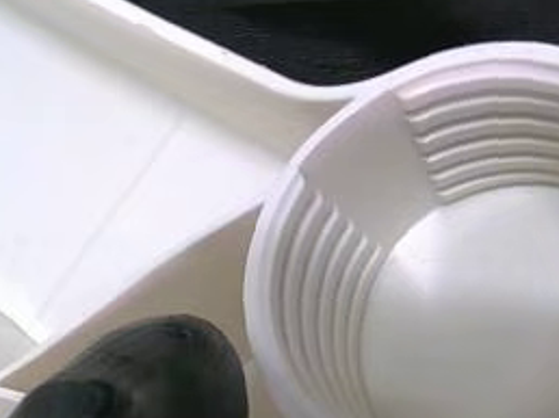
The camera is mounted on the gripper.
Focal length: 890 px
**Can you tell me whether the spot at (x=404, y=239) or the spot at (x=14, y=308) is closer to the camera?**
the spot at (x=404, y=239)

**Can you tell me whether the spot at (x=321, y=133) or the spot at (x=464, y=343) is closer to the camera?**
the spot at (x=321, y=133)

**Can you tell me whether the spot at (x=40, y=278) or the spot at (x=445, y=150) is closer to the camera?**
the spot at (x=445, y=150)

**Estimate how far from the lens the spot at (x=185, y=406) is.**
roughly 0.089 meters

**What is the Euclidean distance between the spot at (x=40, y=278) and the spot at (x=445, y=150)?**
roughly 0.085 meters

**distance the spot at (x=404, y=239) and the spot at (x=185, y=406)**
roughly 0.065 meters

